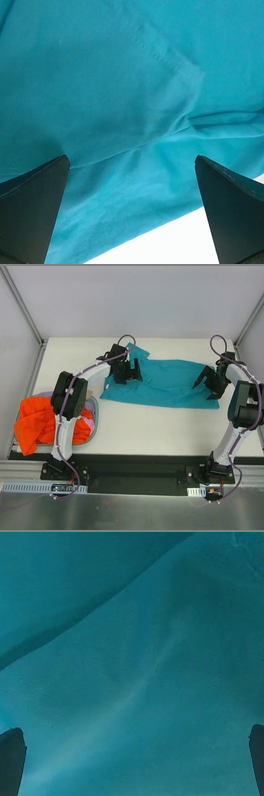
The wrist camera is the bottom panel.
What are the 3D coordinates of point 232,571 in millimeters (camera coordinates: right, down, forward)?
(36, -33, 141)

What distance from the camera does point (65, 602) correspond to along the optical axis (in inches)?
7.02

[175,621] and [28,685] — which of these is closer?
[175,621]

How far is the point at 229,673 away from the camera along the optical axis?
0.163 m

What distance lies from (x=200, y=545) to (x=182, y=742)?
0.312 ft

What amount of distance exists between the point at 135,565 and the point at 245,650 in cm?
5.5

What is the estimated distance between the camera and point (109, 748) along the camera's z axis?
20.6 cm

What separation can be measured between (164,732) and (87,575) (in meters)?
0.081

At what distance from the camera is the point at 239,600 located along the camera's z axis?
14.8cm

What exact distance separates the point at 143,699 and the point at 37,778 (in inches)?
3.93

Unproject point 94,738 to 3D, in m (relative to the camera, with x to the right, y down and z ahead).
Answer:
(-0.020, 0.039, 0.203)

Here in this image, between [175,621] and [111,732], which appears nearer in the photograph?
[175,621]

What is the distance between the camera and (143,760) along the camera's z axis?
0.206m

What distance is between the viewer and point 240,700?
168mm

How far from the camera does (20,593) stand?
183mm

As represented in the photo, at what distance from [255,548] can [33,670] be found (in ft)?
0.378

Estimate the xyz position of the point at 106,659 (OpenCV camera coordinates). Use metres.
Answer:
(-0.011, -0.002, 0.176)

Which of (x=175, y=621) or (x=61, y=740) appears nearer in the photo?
(x=175, y=621)

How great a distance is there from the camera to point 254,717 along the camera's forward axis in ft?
0.557

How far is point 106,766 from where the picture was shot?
21.7 centimetres

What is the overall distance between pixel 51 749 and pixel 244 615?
12.7cm
